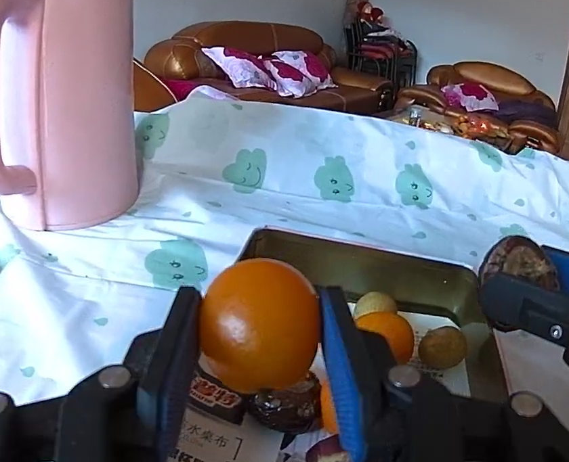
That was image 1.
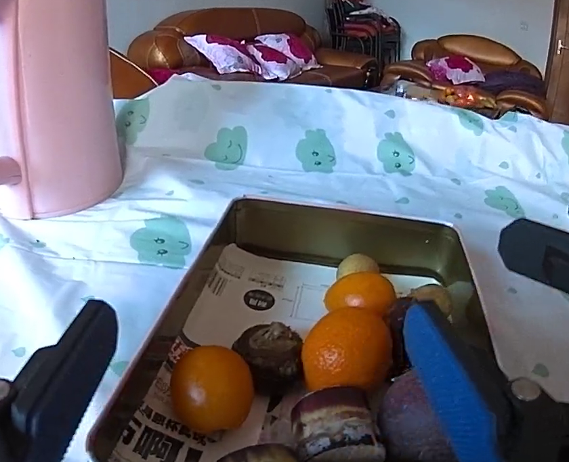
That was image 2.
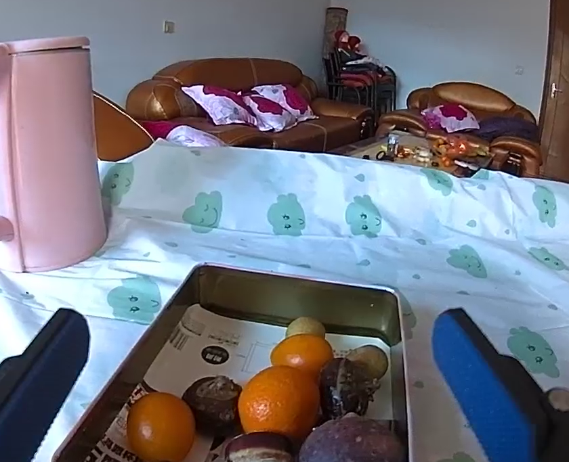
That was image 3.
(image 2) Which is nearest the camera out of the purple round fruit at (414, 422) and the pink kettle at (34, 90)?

purple round fruit

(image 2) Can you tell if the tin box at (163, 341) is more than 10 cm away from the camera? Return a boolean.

true

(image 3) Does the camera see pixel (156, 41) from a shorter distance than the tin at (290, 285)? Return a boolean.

false

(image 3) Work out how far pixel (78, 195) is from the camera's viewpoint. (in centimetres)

36

